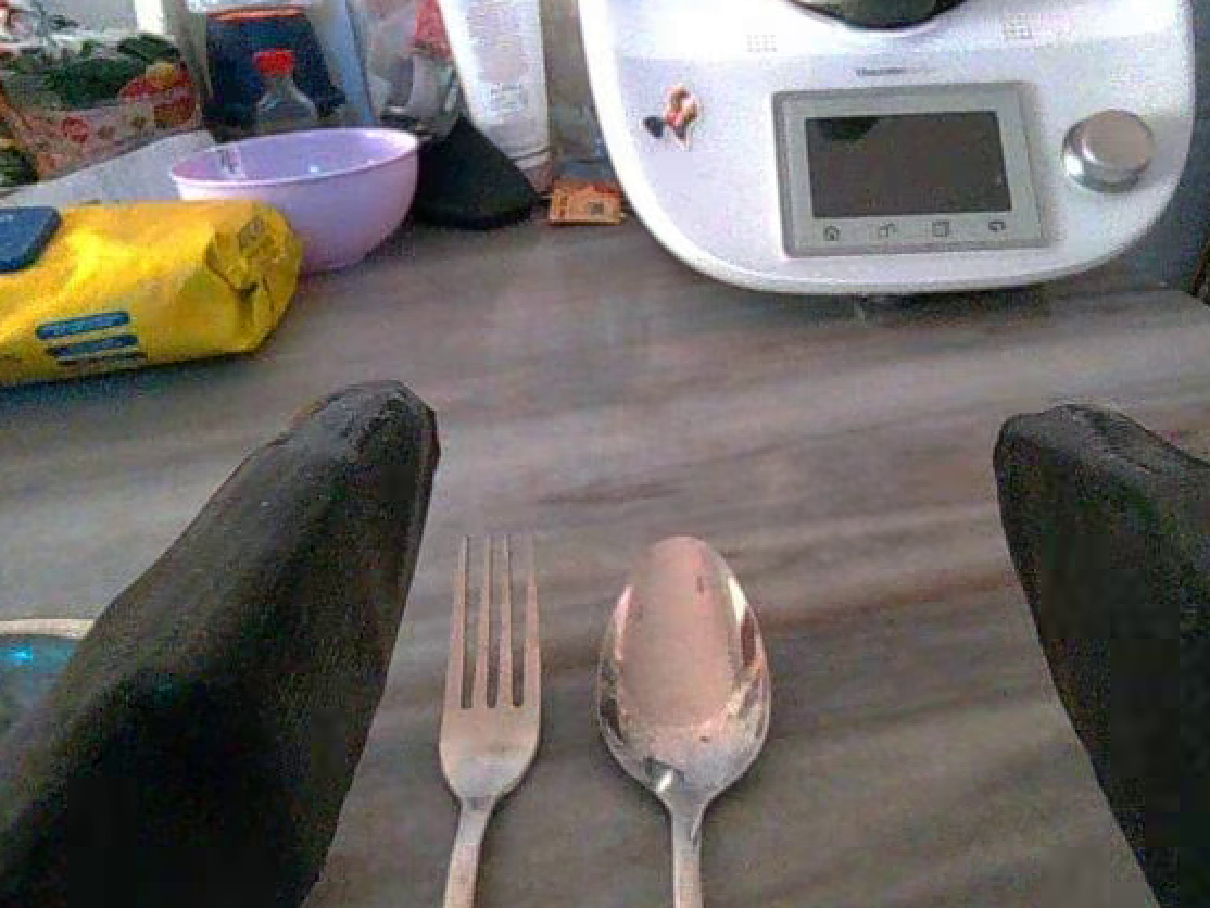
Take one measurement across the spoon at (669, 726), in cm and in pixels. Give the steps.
Real size ~ 3.8 cm
Opposite edges: (598, 726), (767, 726)
Size in pixels = 767 - 598 = 169 px
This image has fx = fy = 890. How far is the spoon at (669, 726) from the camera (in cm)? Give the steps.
Depth = focal length * real size / size in pixels = 890 * 3.8 / 169 = 20.0 cm
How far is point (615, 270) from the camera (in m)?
0.485
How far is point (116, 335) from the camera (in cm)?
35.2
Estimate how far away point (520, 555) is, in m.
0.266
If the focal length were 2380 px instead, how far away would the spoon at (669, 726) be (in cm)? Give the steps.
Depth = focal length * real size / size in pixels = 2380 * 3.8 / 169 = 53.5 cm
